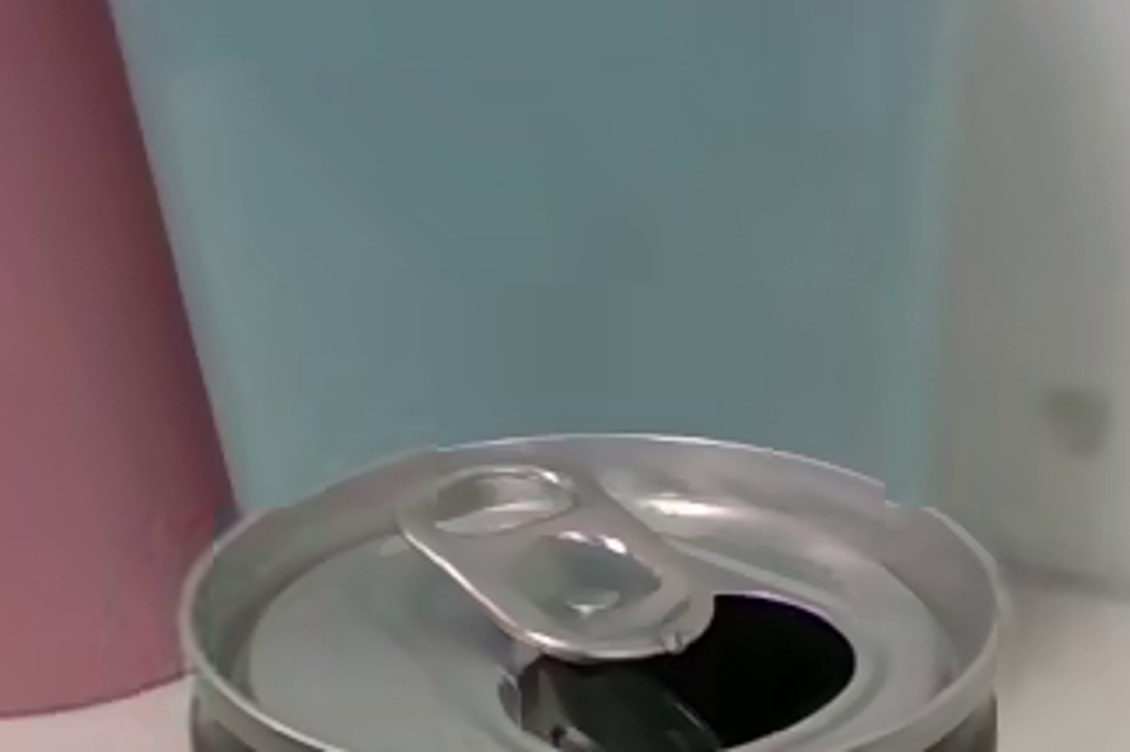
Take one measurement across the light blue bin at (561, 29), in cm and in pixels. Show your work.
Real span ≈ 12.8 cm
Opposite edges: (129, 64), (944, 51)
Span in pixels = √((944 - 129)² + (64 - 51)²) = 815 px
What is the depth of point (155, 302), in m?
0.31
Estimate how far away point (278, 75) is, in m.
0.20
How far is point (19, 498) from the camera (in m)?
0.32
